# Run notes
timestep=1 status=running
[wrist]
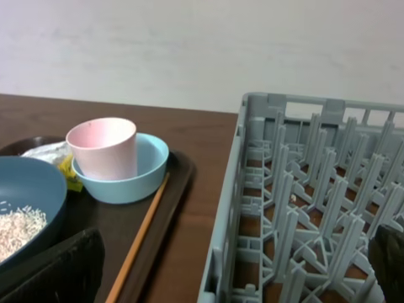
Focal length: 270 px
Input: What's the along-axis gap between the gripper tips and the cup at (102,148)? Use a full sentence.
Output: Counting only the direction the gripper points, the cup at (102,148) is ahead of the jaw tips by 19.6 centimeters.
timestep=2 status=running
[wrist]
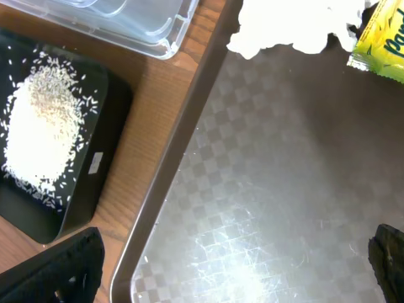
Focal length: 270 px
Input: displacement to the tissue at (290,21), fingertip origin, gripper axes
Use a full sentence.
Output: The displacement from the fingertips to the tissue at (290,21) in the end-effector frame is 4.3 centimeters right, 7.5 centimeters up and 15.8 centimeters forward.
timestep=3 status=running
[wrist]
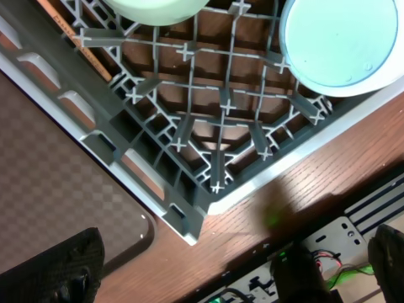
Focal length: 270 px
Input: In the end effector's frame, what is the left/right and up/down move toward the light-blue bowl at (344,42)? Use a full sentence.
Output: Before approaching the light-blue bowl at (344,42), the arm must first move 8.3 centimeters right and 6.0 centimeters up.
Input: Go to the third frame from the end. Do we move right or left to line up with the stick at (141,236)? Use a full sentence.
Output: The stick at (141,236) lies to the gripper's left.
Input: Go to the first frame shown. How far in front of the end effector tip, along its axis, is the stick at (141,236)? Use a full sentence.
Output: The axial distance from the jaws to the stick at (141,236) is 16.0 centimeters.
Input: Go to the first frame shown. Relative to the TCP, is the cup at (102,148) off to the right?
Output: no
